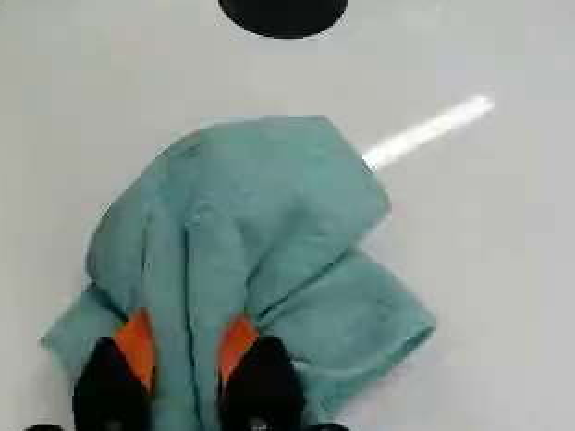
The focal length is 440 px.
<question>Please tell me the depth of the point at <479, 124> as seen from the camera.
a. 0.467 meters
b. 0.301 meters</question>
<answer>b. 0.301 meters</answer>
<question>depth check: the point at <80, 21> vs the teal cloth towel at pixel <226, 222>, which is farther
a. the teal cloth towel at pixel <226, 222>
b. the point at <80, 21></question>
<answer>b. the point at <80, 21></answer>
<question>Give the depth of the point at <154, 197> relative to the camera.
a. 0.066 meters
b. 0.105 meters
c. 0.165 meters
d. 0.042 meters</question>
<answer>c. 0.165 meters</answer>
